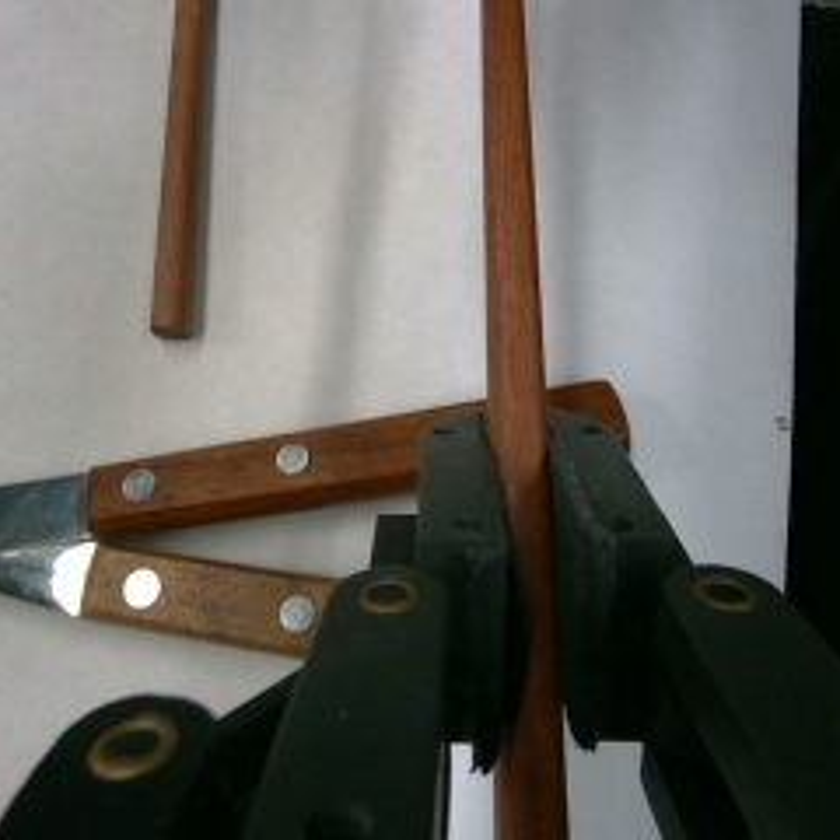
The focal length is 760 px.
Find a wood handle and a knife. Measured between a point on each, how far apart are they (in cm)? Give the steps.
Wood handle: at (232, 603), depth ≈ 12.9 cm
Knife: at (8, 537), depth ≈ 13.2 cm
Gap across the image ≈ 4.2 cm
Depth gap = 13.2 - 12.9 = 0.3 cm
Straight-line distance = √(gap across the image² + depth gap²) = √(4.2² + 0.3²) = 4.2 cm
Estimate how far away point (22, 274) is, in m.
0.158
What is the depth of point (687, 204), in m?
0.166
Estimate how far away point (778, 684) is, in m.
0.057
